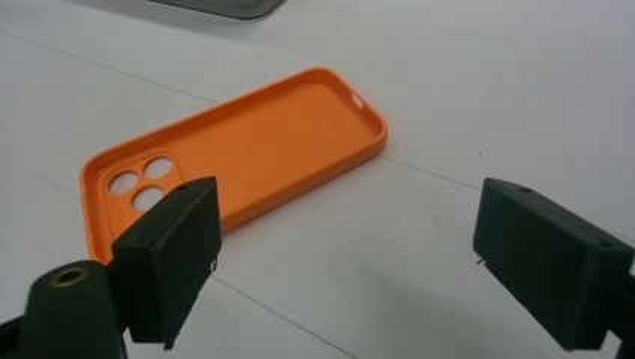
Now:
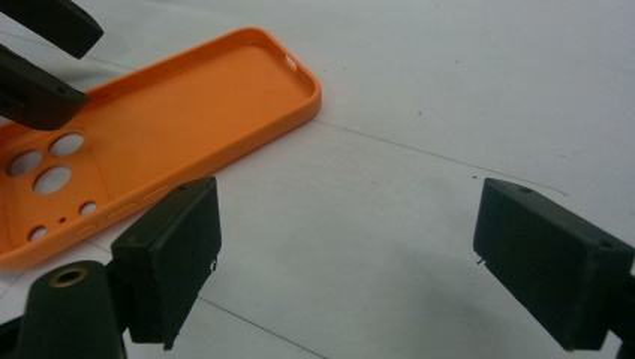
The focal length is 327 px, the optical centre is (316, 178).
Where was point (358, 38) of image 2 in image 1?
[418, 79]
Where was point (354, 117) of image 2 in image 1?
[417, 155]
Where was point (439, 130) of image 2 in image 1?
[500, 171]
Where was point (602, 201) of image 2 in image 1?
out of view
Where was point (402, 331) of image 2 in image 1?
out of view
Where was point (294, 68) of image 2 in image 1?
[360, 106]
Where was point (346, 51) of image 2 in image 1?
[407, 92]
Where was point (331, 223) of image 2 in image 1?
[399, 255]
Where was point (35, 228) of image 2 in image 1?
hidden
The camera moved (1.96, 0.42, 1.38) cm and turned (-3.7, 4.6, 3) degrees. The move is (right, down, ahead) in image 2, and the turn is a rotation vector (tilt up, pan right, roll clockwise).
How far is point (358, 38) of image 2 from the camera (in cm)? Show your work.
Same point in image 1: (418, 79)
Lens distortion: small
With the camera's turn undone = (418, 79) rotated by (3.7, -4.6, -3) degrees = (386, 53)
Disparity in x = 386 - 358 = 28 px
Pixels from centre = 386 - 316 = 70 px
Depth = (focal length * move right - pixels from centre * move ahead) / disparity = (327 * 1.96 - 70 * 1.38) / 28 = (640.92 - 96.6) / 28 = 544.32 / 28 = 19.4 cm
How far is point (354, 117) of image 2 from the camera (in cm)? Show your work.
Same point in image 1: (417, 155)
Lens distortion: small
With the camera's turn undone = (417, 155) rotated by (3.7, -4.6, -3) degrees = (388, 130)
Disparity in x = 388 - 354 = 34 px
Pixels from centre = 388 - 316 = 72 px
Depth = (focal length * move right - pixels from centre * move ahead) / disparity = (327 * 1.96 - 72 * 1.38) / 34 = (640.92 - 99.36) / 34 = 541.56 / 34 = 15.9 cm
